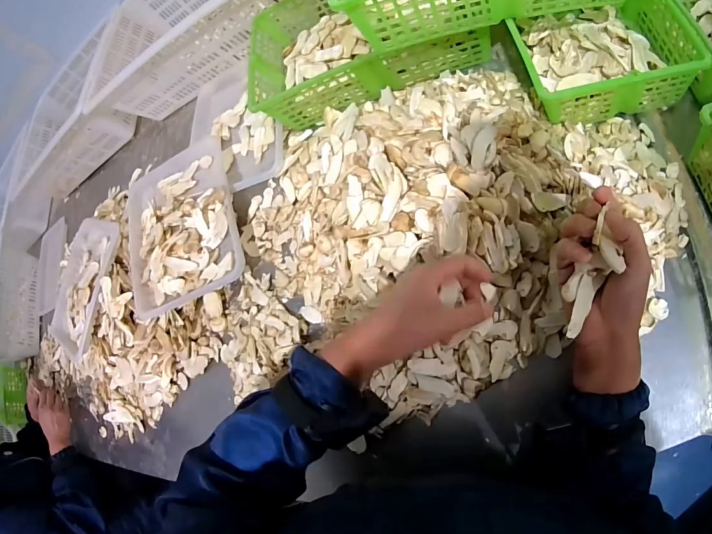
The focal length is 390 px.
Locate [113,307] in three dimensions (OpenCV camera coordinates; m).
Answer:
(-0.409, 0.075, 0.565)

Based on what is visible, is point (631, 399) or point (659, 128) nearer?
point (631, 399)

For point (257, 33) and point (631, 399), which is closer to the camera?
point (631, 399)

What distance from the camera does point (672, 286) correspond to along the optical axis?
0.315m

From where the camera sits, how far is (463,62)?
0.446 metres

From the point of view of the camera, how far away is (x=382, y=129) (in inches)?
17.96

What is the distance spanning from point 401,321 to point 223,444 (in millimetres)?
194

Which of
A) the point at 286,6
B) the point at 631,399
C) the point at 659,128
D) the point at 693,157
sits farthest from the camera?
the point at 286,6

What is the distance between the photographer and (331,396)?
0.315 metres

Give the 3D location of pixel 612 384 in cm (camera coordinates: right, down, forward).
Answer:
(21.2, 10.2, 26.3)

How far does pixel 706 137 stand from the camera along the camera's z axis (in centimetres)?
25.3

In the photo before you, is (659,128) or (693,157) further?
(659,128)

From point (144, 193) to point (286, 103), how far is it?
33.9cm

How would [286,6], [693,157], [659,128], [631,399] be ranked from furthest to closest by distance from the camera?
1. [286,6]
2. [659,128]
3. [693,157]
4. [631,399]

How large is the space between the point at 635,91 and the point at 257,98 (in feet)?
1.567

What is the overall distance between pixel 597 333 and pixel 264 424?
11.27 inches

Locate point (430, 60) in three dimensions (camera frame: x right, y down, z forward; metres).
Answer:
(0.099, -0.273, 0.460)

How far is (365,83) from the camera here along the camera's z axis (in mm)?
481

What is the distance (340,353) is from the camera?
1.030ft

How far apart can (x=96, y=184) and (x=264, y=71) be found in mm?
697

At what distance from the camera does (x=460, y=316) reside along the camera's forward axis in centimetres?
31.0

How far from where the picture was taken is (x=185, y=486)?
0.920 ft

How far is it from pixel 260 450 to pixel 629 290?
0.329 m
